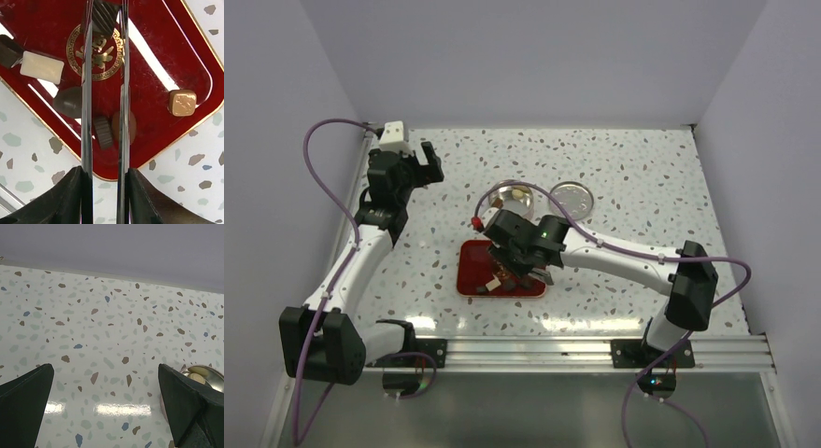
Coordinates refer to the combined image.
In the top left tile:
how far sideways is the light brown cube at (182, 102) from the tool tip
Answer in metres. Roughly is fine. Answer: For the light brown cube at (182, 102): 0.08 metres right.
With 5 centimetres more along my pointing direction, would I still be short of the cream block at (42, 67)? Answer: yes
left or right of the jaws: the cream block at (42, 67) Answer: Left, I think.
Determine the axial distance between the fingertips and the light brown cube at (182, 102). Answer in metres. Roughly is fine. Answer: That'd be 0.12 metres.
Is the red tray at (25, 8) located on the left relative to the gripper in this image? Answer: yes
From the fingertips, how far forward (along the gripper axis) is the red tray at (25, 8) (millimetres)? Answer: 154 millimetres.
